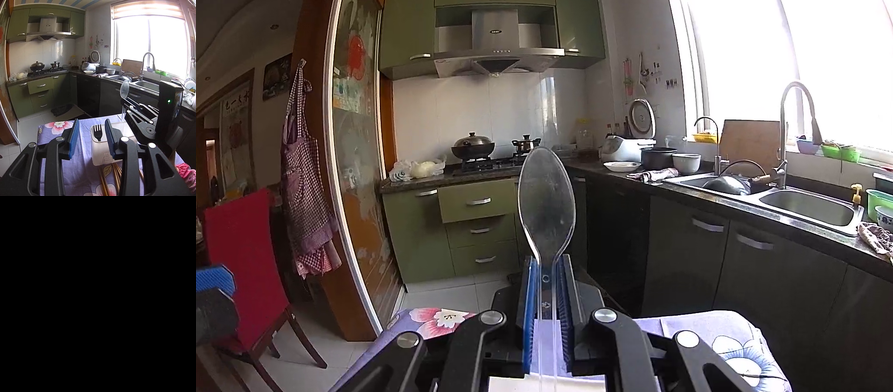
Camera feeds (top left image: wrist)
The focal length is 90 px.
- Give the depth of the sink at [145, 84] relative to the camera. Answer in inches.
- Roughly 45.4 inches from the viewpoint.
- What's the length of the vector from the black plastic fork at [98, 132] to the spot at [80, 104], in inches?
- About 62.8 inches, straight-line.
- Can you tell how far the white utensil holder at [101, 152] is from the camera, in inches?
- Estimated at 8.6 inches.
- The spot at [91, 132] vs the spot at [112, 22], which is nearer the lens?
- The spot at [91, 132], I think.
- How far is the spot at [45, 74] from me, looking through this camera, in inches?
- Depth: 56.1 inches.
